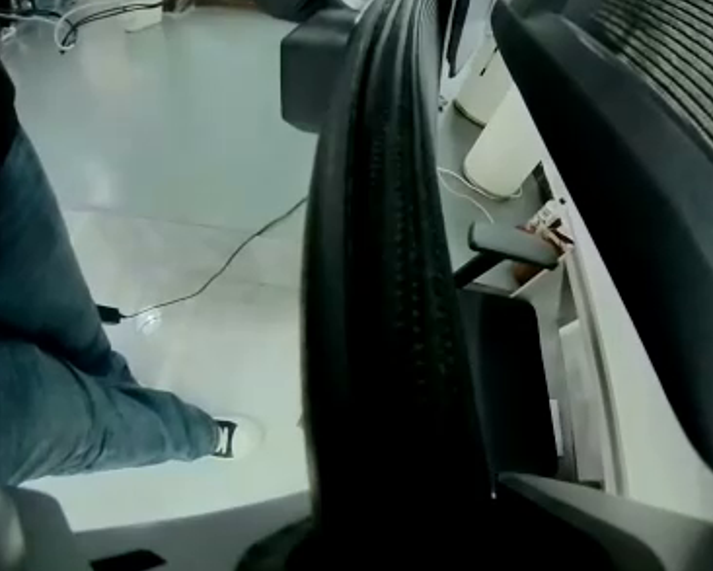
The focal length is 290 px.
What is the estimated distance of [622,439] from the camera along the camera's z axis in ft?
1.18

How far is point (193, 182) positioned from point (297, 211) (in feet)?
1.30

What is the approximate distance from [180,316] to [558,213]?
1.59 m

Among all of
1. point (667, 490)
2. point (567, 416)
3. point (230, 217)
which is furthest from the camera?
point (230, 217)

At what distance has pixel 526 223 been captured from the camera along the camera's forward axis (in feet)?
4.21

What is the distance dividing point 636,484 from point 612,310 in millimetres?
374

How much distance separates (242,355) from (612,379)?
3.733ft

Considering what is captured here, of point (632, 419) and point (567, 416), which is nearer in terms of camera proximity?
point (632, 419)

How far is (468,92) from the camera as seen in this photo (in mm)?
1605

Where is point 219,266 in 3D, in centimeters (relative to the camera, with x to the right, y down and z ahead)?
(-52.1, -8.0, 114.3)

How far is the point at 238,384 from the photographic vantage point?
1.02m

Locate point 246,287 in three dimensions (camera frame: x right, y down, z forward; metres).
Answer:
(-0.433, 0.002, 1.194)

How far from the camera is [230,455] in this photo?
888 millimetres

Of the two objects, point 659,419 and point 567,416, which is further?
point 567,416

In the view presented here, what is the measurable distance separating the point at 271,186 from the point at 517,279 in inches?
39.89

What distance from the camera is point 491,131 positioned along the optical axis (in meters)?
1.18

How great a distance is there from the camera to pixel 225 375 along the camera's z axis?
1.03 m

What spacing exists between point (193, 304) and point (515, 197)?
5.045ft

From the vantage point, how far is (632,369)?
399mm

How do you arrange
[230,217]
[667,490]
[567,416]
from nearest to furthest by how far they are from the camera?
[667,490], [567,416], [230,217]

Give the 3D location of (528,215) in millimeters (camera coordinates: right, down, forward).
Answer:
(850, -389, 1324)

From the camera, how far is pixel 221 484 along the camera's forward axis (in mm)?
851

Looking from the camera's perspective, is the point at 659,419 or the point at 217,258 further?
the point at 217,258
